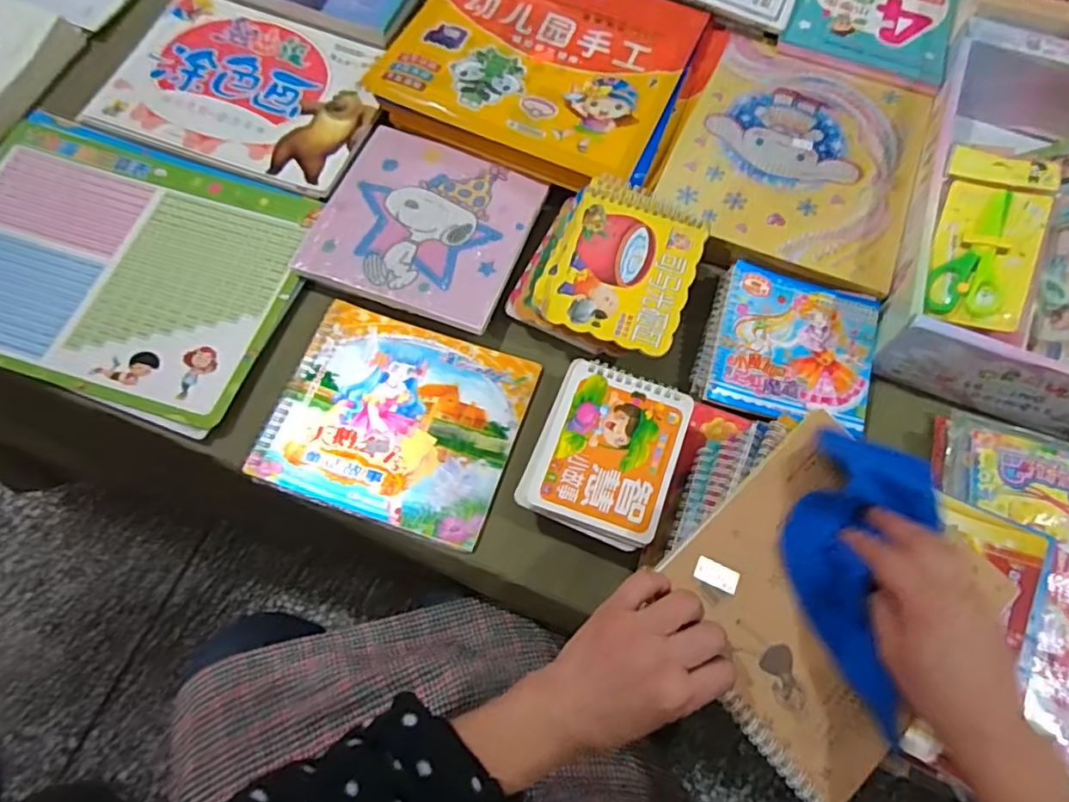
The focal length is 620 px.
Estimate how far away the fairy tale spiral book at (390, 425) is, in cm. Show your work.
Edges: (284, 391), (506, 465)
Physical size across the line of sight ≈ 21.4 cm
Size in pixels = √((506 - 284)² + (465 - 391)²) = 234 px
Depth = focal length × physical size / size in pixels = 620 × 21.4 / 234 = 56.7 cm
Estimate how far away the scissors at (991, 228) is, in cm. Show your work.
Edges: (1009, 156), (974, 330)
Physical size across the line of sight ≈ 16.1 cm
Size in pixels = √((1009 - 974)² + (330 - 156)²) = 177 px
Depth = focal length × physical size / size in pixels = 620 × 16.1 / 177 = 56.4 cm
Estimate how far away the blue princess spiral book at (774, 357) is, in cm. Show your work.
Edges: (705, 327), (871, 376)
Physical size across the line of sight ≈ 16.3 cm
Size in pixels = √((871 - 705)² + (376 - 327)²) = 173 px
Depth = focal length × physical size / size in pixels = 620 × 16.3 / 173 = 58.4 cm
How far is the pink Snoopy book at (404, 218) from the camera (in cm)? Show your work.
Edges: (326, 201), (513, 273)
Physical size across the line of sight ≈ 20.2 cm
Size in pixels = √((513 - 326)² + (273 - 201)²) = 200 px
Depth = focal length × physical size / size in pixels = 620 × 20.2 / 200 = 62.6 cm
